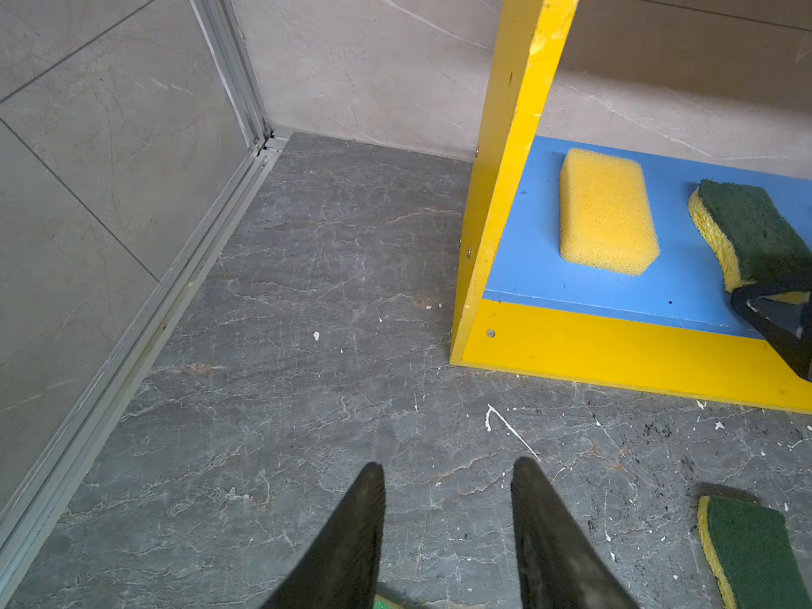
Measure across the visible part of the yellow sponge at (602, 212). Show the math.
Actual size ≈ 7.6 cm
Endpoints: (560, 213), (650, 211)
Apparent size = √((650 - 560)² + (213 - 211)²) = 90 px
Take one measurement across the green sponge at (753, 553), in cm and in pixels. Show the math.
Actual size ≈ 7.4 cm
Endpoints: (711, 567), (789, 542)
Apparent size = √((789 - 711)² + (567 - 542)²) = 82 px
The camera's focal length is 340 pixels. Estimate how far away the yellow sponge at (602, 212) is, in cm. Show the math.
Depth = focal length · actual size / apparent size = 340 · 7.6 / 90 = 28.7 cm
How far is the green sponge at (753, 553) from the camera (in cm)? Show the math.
Depth = focal length · actual size / apparent size = 340 · 7.4 / 82 = 30.7 cm
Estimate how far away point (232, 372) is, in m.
0.351
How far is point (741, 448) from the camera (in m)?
0.363
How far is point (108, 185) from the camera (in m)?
0.365
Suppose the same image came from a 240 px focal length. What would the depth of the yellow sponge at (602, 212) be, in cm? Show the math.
Depth = focal length · actual size / apparent size = 240 · 7.6 / 90 = 20.3 cm
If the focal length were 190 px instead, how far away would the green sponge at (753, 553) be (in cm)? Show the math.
Depth = focal length · actual size / apparent size = 190 · 7.4 / 82 = 17.1 cm
